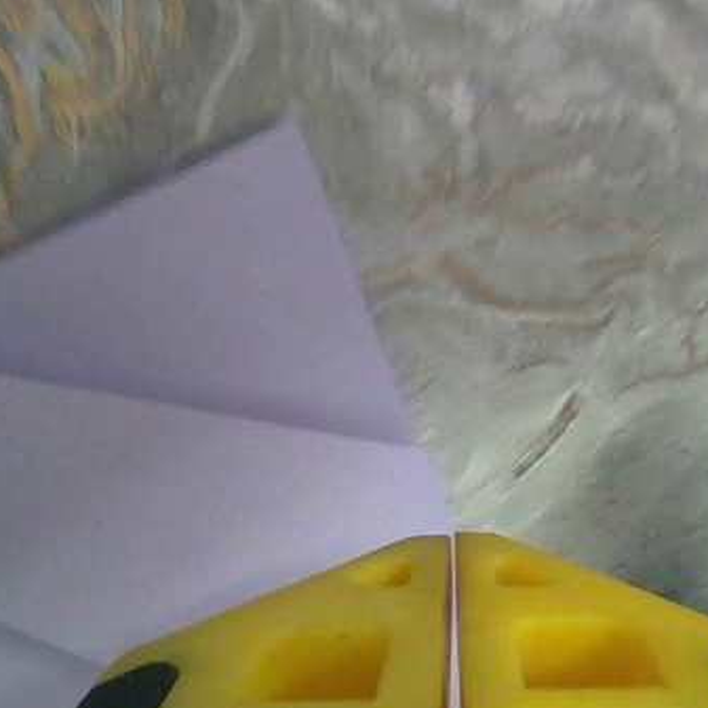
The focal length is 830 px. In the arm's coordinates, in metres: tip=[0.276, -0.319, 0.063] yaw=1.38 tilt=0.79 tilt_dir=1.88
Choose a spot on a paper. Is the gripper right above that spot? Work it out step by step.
Paper: pixel (205, 293)
Spot straight below the gripper: (252, 475)
Error right in the image ≈ -0.007 m
Error up in the image ≈ 0.029 m
Image right, in the arm's axes = (cos(yaw), sin(yaw)) = (cos(1.38), sin(1.38)) = (0.190, 0.982)
Image up, in the arm's axes = (-sin(yaw), cos(yaw)) = (-0.982, 0.190)
Move = error right × image right + error up × image up = -0.007 × (0.190, 0.982) + 0.029 × (-0.982, 0.190) = (-0.030, -0.001) m
New position = tip + move = (0.276, -0.319) + (-0.030, -0.001) = (0.246, -0.320) m
Distance to move = √((-0.030)² + (-0.001)²) = 0.030 m
Lined up (within 0.02 m)? 0.030 ≥ 0.02, so no
